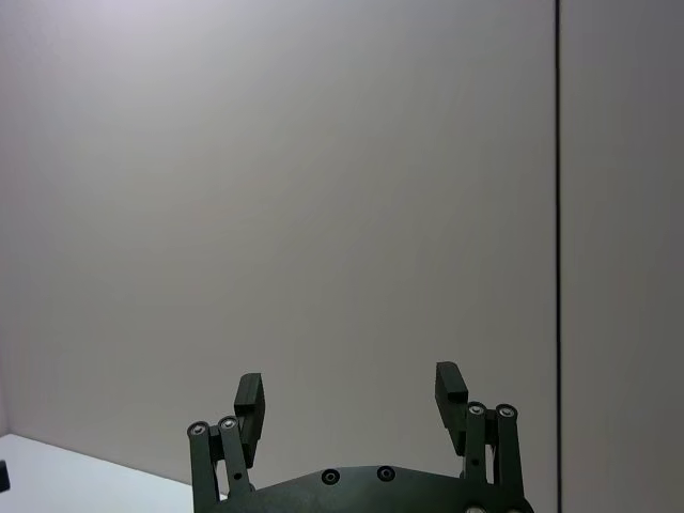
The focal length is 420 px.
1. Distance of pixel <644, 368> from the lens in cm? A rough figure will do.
Somewhere near 41 cm.
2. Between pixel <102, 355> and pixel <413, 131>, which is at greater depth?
I think pixel <102, 355>.
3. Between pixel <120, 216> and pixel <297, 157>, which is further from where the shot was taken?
Pixel <120, 216> is farther.
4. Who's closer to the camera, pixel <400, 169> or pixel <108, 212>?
The nearer one is pixel <400, 169>.
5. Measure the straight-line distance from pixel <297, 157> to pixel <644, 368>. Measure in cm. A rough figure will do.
It comes to 45 cm.
